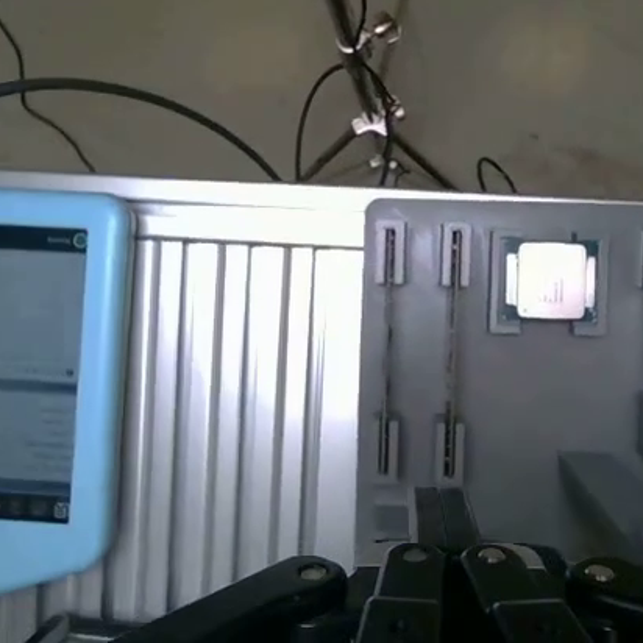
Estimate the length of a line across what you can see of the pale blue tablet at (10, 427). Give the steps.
Actual size ≈ 22.0 cm
Endpoints: (10, 191), (10, 589)
Size in pixels = 589 - 191 = 398 px
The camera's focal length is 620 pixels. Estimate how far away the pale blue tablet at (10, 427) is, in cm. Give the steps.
Distance = focal length × actual size / size in pixels = 620 × 22.0 / 398 = 34.3 cm
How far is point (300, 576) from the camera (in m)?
0.102
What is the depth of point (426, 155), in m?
1.202
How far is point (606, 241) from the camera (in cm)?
34.4
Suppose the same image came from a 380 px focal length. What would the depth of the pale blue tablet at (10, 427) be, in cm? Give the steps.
Distance = focal length × actual size / size in pixels = 380 × 22.0 / 398 = 21.0 cm
